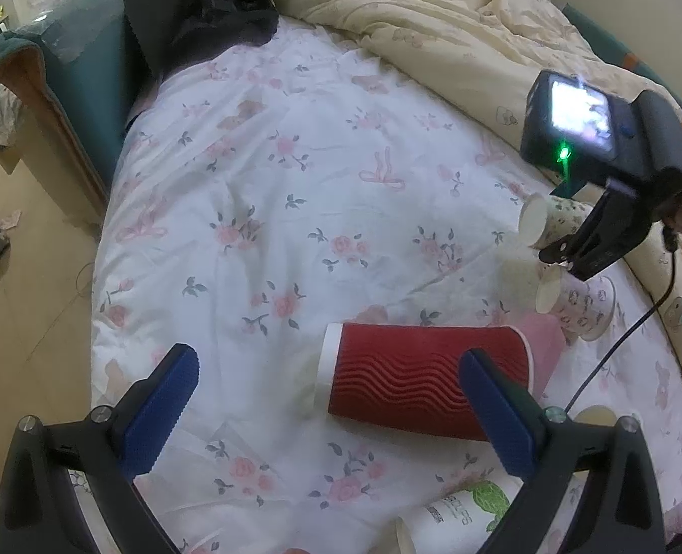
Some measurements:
[request] If I'm looking through this camera, how far away is the red ribbed cup located at (422,380) (inches)? Number only.
[reply] 6.4
[request] If I'm looking through this camera, how far away is the cream duvet located at (452,38) (inches)? Number only.
[reply] 14.4
[request] If I'm looking through this camera, how far away is the floral sheet located at (276,199) (inches)? Number only.
[reply] 11.1
[request] If I'm looking through this camera, how far away is the point at (128,216) (inches)? Number only.
[reply] 9.3
[request] If I'm looking through this camera, how far away is the point at (483,14) (inches)? Number only.
[reply] 23.6
